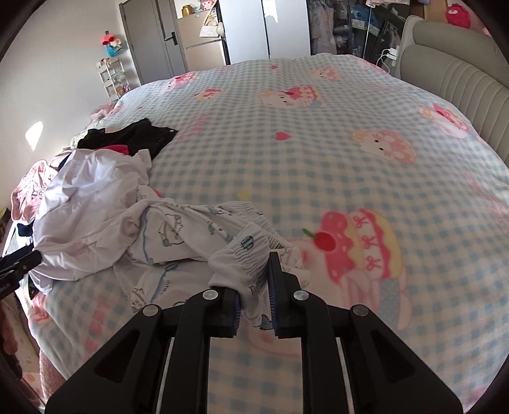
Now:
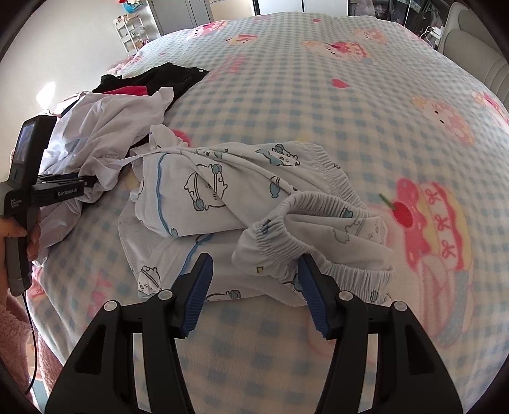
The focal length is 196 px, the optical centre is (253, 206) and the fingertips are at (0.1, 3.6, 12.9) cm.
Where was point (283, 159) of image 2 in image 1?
[221, 211]
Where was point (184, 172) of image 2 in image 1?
[158, 221]
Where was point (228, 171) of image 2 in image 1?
[185, 219]
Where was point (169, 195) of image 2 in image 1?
[150, 236]
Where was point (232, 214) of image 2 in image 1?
[188, 247]
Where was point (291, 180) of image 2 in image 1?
[225, 224]
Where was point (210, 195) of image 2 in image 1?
[173, 236]
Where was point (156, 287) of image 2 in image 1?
[143, 302]
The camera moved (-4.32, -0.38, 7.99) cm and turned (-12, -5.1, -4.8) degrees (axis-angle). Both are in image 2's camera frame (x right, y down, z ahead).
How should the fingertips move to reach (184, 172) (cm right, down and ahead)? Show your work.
In image 1: (158, 221)
Lens distortion: small
With the camera's turn undone = (158, 221) rotated by (12, 5.1, 4.8) degrees = (179, 173)
Parallax in x = 179 - 184 = -5 px, too small to triangulate
Estimated depth ≈ 15.0 cm
Right of the camera ≈ -5.6 cm
Down from the camera ≈ -2.8 cm
Offset = (right, down, depth) - fingertips = (-5.6, -2.8, 15.0) - (0.1, 3.6, 12.9) = (-5.7, -6.4, 2.1) cm
Would the fingertips close on that exact spot? no
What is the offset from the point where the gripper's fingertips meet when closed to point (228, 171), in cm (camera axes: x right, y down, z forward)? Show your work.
In image 1: (185, 219)
Lens distortion: too large to triangulate
Estimated depth ≈ 14.1 cm
Right of the camera = (x - centre x) * depth / focal length = (228 - 253) * 14.1 / 196 = -1.8 cm
Down from the camera = (y - centre y) * depth / focal length = (171 - 206) * 14.1 / 196 = -2.5 cm
Offset = (right, down, depth) - fingertips = (-1.8, -2.5, 14.1) - (0.1, 3.6, 12.9) = (-1.9, -6.1, 1.2) cm
Would the fingertips close on that exact spot? no
